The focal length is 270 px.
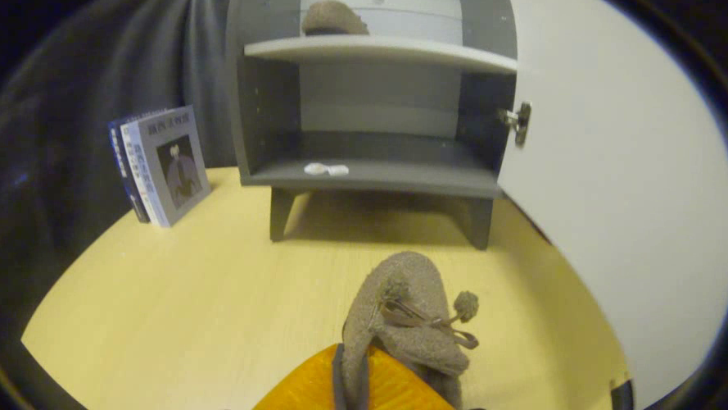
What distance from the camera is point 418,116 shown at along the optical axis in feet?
1.817

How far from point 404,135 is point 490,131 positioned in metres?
0.206

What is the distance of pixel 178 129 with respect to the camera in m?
0.416

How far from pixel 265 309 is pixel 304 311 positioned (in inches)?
1.80

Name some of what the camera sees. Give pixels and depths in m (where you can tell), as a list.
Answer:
- grey shoe cabinet (373, 77): 0.505 m
- metal hinge (517, 121): 0.271 m
- brown suede shoe (410, 315)
- small pompom (466, 303)

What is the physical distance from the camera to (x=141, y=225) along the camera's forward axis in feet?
1.427

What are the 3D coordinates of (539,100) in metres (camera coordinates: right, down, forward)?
(0.186, -0.138, 0.224)

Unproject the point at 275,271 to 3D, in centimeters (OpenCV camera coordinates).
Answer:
(-11.7, 9.8, 33.1)

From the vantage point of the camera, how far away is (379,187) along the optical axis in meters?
0.324

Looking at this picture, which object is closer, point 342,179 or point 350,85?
point 342,179

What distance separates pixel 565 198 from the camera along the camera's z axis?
19.6cm

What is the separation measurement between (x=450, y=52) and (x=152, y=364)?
51.5cm

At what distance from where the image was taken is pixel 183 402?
0.451 ft

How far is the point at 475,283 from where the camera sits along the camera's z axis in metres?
0.320

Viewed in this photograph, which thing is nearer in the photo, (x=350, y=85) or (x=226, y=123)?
(x=350, y=85)

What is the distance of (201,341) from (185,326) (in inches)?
1.40

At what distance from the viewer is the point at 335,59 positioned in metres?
0.381
